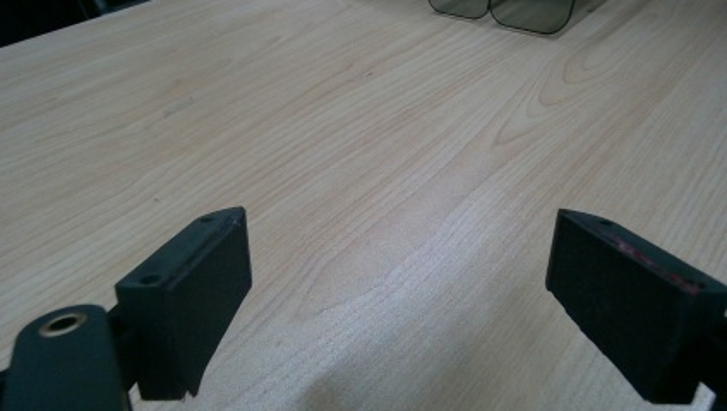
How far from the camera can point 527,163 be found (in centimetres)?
17.9

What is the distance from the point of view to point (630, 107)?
0.659 ft

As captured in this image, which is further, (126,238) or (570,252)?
(126,238)

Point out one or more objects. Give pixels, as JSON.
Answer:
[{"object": "box", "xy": [504, 9]}]

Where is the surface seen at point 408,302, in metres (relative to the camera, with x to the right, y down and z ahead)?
(0.016, 0.035, 0.135)

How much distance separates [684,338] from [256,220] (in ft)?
0.497

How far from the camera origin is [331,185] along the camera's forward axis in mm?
182

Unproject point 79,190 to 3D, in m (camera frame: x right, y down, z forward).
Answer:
(-0.152, -0.008, 0.198)

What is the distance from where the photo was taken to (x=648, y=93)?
208mm

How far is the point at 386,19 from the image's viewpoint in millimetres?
320

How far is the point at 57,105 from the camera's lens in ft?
0.873

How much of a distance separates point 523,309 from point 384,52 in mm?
215

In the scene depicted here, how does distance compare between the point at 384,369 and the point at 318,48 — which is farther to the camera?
the point at 318,48

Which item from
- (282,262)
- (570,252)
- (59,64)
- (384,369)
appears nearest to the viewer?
(570,252)

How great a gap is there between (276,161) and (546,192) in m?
0.133

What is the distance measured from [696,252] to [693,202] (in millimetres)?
28

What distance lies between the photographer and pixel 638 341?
7.0 cm

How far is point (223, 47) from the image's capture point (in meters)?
0.313
